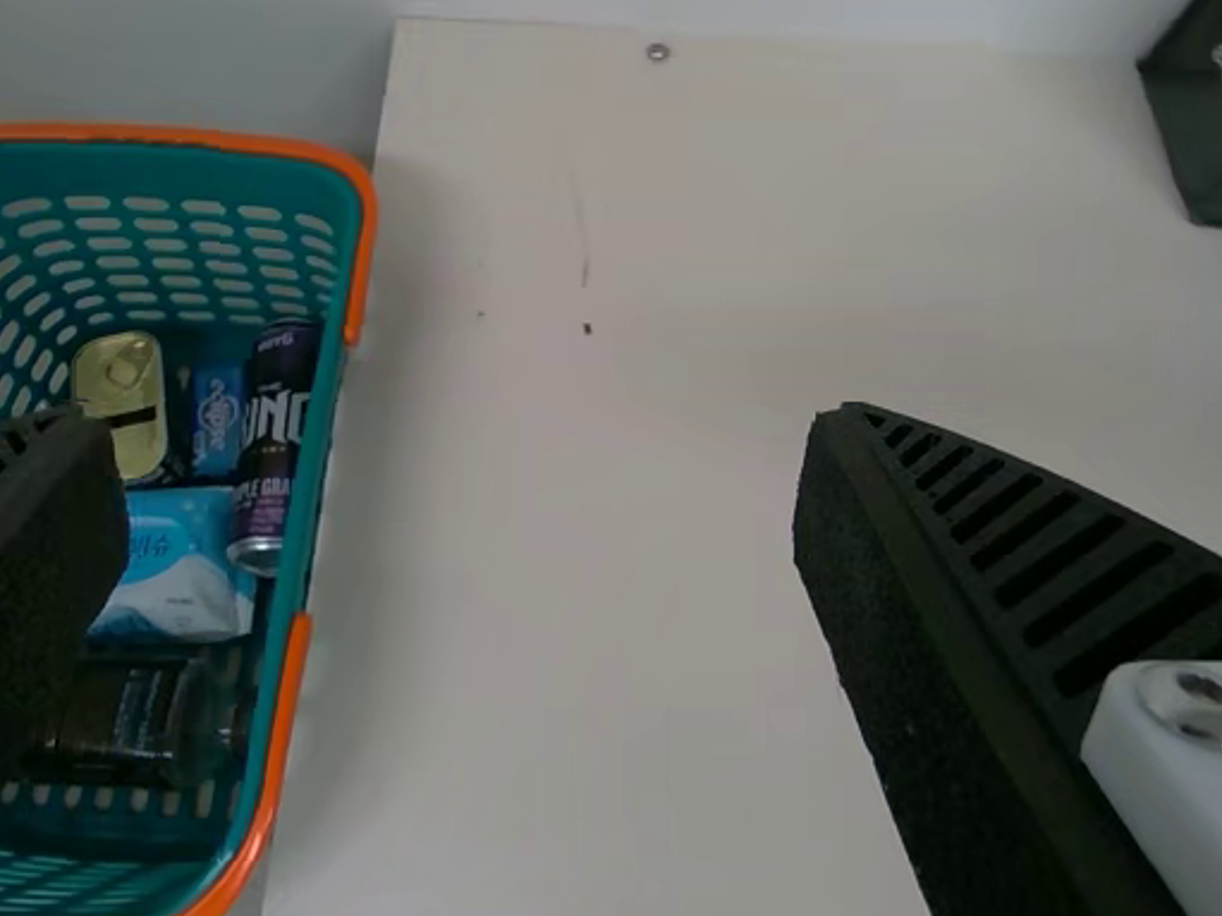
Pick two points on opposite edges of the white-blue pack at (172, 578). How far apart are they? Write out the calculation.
Real size ~ 8.6 cm
Edges: (171, 639), (174, 490)
Apparent size = sqrt((174 - 171)**2 + (639 - 490)**2) = 149 px
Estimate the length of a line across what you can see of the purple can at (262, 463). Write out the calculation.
Real size ~ 15.6 cm
Edges: (244, 564), (290, 320)
Apparent size = sqrt((290 - 244)**2 + (564 - 320)**2) = 248 px
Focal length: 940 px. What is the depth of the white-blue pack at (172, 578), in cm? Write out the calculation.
Distance = focal length * real size / apparent size = 940 * 8.6 / 149 = 54.3 cm
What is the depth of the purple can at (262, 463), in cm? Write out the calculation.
Distance = focal length * real size / apparent size = 940 * 15.6 / 248 = 59.1 cm
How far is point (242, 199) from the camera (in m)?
0.529
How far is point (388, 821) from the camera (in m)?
0.395
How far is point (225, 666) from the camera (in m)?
0.554
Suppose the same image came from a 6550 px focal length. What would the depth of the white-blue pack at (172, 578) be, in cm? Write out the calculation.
Distance = focal length * real size / apparent size = 6550 * 8.6 / 149 = 378.1 cm
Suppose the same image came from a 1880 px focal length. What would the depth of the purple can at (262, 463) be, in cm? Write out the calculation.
Distance = focal length * real size / apparent size = 1880 * 15.6 / 248 = 118.3 cm
